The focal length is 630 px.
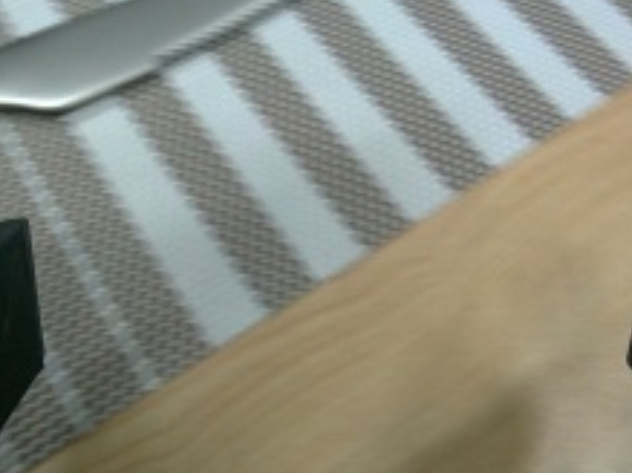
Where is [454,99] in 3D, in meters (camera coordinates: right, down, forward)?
(0.030, -0.030, 0.139)

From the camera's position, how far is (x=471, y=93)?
0.141m

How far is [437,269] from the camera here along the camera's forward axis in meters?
0.123

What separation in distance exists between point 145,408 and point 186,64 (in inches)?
2.89

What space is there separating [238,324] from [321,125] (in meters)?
0.047

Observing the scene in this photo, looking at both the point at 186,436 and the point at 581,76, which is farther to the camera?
the point at 581,76

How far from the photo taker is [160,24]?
0.442ft

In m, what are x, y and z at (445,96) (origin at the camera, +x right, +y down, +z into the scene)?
(0.028, -0.031, 0.139)

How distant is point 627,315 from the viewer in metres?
0.124

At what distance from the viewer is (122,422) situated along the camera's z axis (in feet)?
0.342

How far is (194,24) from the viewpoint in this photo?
136mm

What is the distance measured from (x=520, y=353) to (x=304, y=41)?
8.1 cm

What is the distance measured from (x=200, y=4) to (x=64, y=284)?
6.9 centimetres

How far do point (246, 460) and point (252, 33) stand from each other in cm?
9.1

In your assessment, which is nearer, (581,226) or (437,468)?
(437,468)

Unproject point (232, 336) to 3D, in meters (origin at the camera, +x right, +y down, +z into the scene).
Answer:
(-0.015, 0.018, 0.113)

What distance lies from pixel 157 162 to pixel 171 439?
0.177ft

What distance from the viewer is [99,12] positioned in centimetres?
13.4

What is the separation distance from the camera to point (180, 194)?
123 mm

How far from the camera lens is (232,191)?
12.4cm
